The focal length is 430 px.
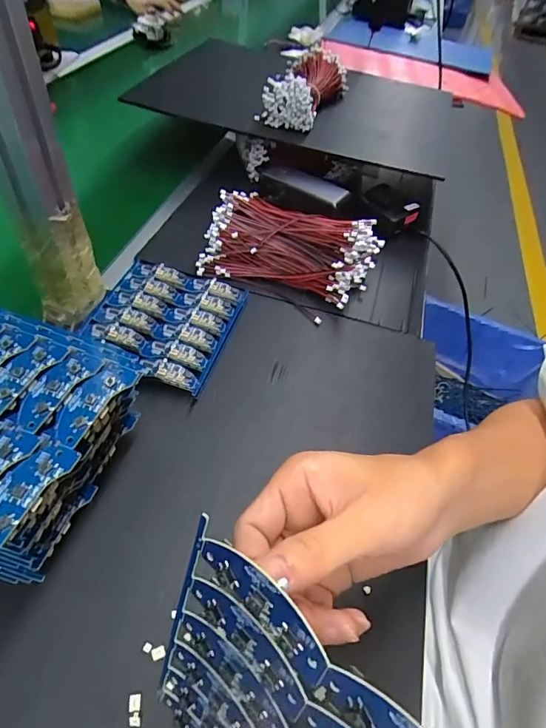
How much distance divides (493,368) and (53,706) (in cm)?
135.0

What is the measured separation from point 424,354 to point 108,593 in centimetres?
37.7

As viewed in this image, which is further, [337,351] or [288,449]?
[337,351]

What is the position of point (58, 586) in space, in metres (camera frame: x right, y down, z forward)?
(-0.148, 0.153, 0.298)

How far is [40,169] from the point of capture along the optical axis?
329mm

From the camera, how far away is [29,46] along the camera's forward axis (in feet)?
0.913

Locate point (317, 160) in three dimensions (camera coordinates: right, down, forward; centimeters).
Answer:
(6.5, -30.2, 64.3)

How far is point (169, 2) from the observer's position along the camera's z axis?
1.018 m

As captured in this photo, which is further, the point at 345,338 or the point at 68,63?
the point at 68,63

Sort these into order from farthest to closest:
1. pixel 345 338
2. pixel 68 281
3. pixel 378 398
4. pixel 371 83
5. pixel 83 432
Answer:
pixel 371 83, pixel 345 338, pixel 378 398, pixel 68 281, pixel 83 432

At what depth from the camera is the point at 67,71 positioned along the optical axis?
877 millimetres

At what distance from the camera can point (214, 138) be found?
0.622 meters

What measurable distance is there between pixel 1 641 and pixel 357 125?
70.3 centimetres

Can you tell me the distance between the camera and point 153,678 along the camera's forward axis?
275 millimetres

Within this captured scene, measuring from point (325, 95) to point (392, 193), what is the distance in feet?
0.680

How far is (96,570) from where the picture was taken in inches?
12.03

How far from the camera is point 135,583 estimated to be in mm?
306

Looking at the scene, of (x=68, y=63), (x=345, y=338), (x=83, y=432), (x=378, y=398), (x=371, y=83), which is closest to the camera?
(x=83, y=432)

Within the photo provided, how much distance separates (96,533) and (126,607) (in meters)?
0.056

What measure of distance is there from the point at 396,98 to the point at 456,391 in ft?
2.917

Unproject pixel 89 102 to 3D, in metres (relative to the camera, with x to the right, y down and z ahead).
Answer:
(-0.409, -0.582, 0.963)

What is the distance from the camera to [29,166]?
1.051 ft

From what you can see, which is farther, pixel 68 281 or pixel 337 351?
pixel 337 351
